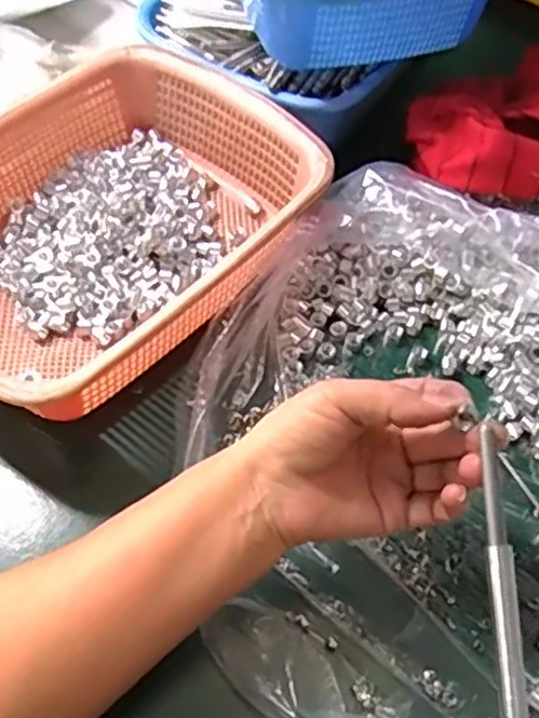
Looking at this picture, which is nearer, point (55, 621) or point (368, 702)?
point (55, 621)

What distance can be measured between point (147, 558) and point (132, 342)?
0.131m

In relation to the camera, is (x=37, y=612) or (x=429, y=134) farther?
(x=429, y=134)

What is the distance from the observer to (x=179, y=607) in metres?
0.342

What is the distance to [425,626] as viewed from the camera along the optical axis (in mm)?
396

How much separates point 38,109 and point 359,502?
0.374 meters

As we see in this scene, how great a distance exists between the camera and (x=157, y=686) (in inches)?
14.91

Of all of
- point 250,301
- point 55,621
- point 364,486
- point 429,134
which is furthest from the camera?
point 429,134

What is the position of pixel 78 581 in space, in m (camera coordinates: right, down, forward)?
(-0.090, 0.106, 0.330)

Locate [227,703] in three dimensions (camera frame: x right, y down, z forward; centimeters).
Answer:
(-2.3, 18.8, 37.3)

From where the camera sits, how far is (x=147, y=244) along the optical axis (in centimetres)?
53.1

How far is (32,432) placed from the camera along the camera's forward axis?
46.1cm

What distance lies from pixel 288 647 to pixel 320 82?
0.412m

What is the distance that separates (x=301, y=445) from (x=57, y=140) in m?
0.346

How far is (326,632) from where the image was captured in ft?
1.294

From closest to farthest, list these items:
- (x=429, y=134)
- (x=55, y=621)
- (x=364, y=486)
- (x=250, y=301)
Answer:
(x=55, y=621)
(x=364, y=486)
(x=250, y=301)
(x=429, y=134)

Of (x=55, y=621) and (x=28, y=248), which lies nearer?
(x=55, y=621)

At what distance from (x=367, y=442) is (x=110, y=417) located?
0.606ft

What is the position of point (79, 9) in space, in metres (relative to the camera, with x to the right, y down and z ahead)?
(-0.176, -0.319, 0.697)

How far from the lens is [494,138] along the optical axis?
0.511 meters

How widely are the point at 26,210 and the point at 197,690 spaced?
368mm

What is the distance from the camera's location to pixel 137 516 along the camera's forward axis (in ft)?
1.157

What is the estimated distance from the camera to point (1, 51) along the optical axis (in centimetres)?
61.4
